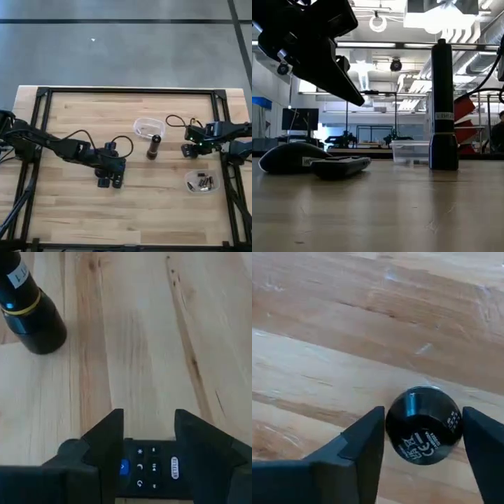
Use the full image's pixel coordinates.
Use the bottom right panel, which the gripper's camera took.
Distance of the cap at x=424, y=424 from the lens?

9.4 centimeters

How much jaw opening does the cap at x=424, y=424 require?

3.3 centimeters

